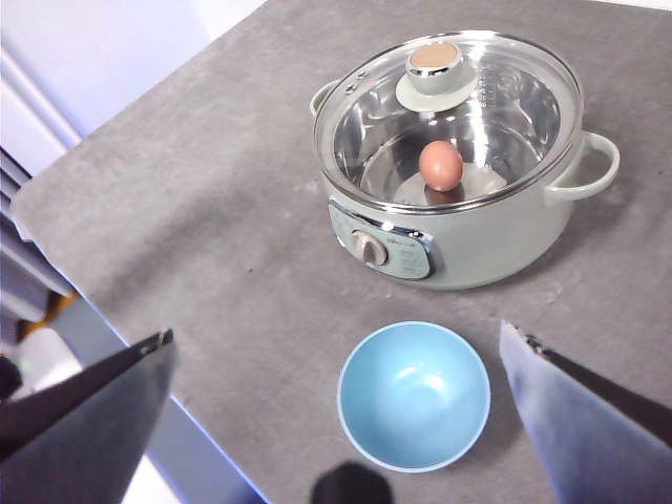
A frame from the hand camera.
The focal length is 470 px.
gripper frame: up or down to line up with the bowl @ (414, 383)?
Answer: down
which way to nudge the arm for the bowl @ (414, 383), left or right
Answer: right
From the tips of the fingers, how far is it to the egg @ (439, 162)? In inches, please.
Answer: 14.2 in
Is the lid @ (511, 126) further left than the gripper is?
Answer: no
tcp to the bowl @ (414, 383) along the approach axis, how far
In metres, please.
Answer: 0.234 m
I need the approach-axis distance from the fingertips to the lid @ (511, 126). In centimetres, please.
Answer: 38.4 cm
